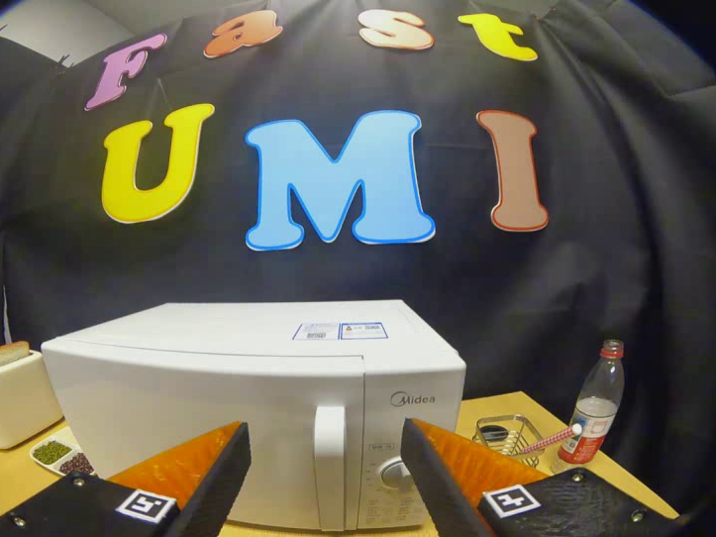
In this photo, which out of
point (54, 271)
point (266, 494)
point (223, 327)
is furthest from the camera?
point (54, 271)

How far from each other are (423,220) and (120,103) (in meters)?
0.86

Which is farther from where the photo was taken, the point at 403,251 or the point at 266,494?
the point at 403,251

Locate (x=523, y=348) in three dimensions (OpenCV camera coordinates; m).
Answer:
(0.337, 0.174, 0.575)

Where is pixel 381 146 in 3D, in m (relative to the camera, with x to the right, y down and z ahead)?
(0.049, -0.270, 0.582)

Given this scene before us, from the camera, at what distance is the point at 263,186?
59.1cm

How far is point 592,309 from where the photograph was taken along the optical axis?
0.55 meters

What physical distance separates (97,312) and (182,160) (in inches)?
17.45

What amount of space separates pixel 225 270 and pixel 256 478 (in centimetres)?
47.1

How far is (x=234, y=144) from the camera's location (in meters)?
0.59

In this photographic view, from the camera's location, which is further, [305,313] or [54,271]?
[54,271]

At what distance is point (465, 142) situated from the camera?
583mm

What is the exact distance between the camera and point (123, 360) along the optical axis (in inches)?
7.61

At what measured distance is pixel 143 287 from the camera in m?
0.58

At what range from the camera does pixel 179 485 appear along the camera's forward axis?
0.07 m

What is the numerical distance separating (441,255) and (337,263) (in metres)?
0.19

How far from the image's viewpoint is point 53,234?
1.797 feet
